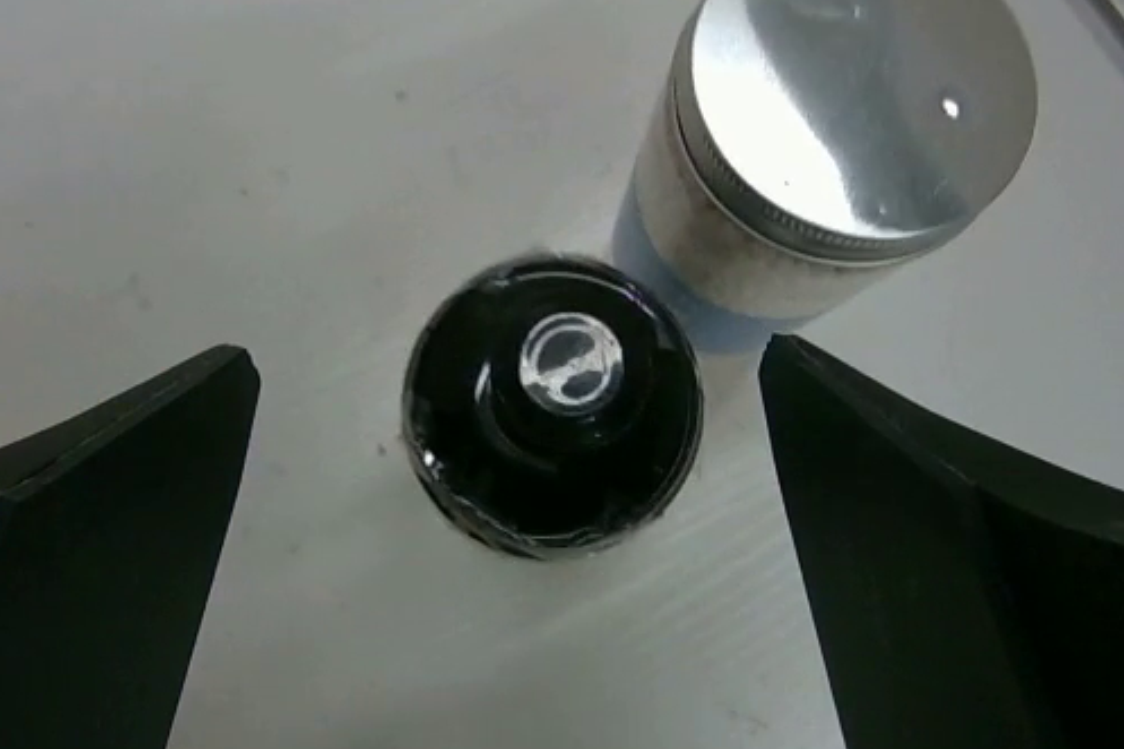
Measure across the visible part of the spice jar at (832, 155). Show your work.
Physical span ~ 5.4 cm
Opposite edges: (694, 13), (926, 251)
Apparent span = sqrt((926 - 694)**2 + (251 - 13)**2) = 332 px
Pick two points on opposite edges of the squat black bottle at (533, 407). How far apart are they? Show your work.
Physical span ~ 5.8 cm
Opposite edges: (403, 407), (699, 407)
Apparent span = 699 - 403 = 296 px
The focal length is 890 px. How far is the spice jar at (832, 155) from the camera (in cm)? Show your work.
Distance from the camera = focal length * physical span / apparent span = 890 * 5.4 / 332 = 14.5 cm
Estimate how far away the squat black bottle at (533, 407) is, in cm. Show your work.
Distance from the camera = focal length * physical span / apparent span = 890 * 5.8 / 296 = 17.4 cm
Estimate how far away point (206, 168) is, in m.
0.297
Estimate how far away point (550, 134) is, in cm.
30.2
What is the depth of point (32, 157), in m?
0.297
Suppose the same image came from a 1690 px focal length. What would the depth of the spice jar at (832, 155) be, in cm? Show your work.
Distance from the camera = focal length * physical span / apparent span = 1690 * 5.4 / 332 = 27.5 cm
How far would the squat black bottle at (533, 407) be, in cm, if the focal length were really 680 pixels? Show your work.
Distance from the camera = focal length * physical span / apparent span = 680 * 5.8 / 296 = 13.3 cm
